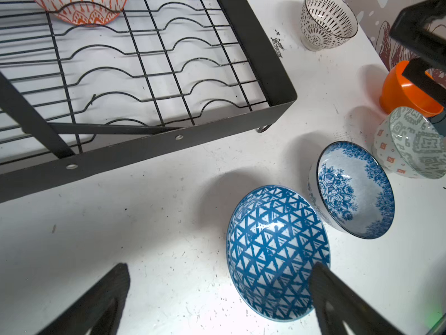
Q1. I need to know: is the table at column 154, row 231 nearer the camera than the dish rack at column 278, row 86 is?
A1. Yes

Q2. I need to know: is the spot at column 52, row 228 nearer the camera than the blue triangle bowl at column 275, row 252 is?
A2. Yes

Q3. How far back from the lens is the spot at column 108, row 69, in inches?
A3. 9.5

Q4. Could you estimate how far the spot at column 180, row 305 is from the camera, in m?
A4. 0.201

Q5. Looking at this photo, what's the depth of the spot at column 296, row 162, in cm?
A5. 29.9

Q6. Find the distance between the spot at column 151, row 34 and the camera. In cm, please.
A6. 26.5

